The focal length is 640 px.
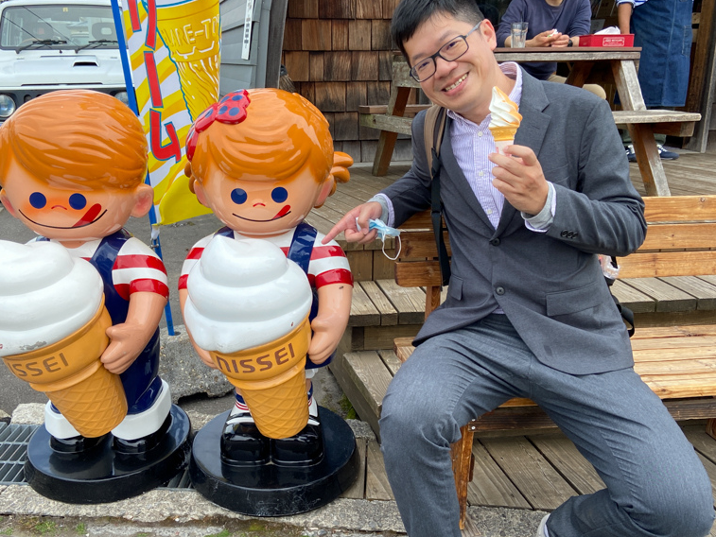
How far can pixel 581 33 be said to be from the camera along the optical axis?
4408mm

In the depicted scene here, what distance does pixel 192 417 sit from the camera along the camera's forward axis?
9.05 feet

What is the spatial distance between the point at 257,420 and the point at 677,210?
68.3 inches

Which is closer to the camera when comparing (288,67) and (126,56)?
(126,56)

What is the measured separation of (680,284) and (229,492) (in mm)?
2282

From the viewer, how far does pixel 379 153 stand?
5058mm

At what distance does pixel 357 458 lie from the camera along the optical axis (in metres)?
2.33

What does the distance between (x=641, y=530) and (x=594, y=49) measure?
9.79ft

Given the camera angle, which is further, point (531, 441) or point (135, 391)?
point (531, 441)

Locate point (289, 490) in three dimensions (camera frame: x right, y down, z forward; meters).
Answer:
(-0.23, 0.73, 2.10)

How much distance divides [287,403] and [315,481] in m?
0.35

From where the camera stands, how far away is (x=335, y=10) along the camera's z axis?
17.6 ft

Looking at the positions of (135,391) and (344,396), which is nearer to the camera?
(135,391)

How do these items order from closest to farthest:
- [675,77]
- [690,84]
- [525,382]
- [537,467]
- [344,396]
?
[525,382], [537,467], [344,396], [675,77], [690,84]

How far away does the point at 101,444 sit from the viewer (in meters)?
2.27

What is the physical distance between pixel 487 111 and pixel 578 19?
2979mm

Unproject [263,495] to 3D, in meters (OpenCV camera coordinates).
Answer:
(-0.31, 0.75, 2.09)

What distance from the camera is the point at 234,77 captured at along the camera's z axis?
5.46m

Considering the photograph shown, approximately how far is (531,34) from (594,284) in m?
3.09

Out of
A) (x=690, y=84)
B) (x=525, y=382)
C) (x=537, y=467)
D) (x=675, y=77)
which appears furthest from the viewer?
(x=690, y=84)

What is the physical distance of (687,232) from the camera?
250cm

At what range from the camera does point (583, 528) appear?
183 cm

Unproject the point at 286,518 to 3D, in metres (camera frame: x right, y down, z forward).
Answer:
(-0.25, 0.85, 2.16)
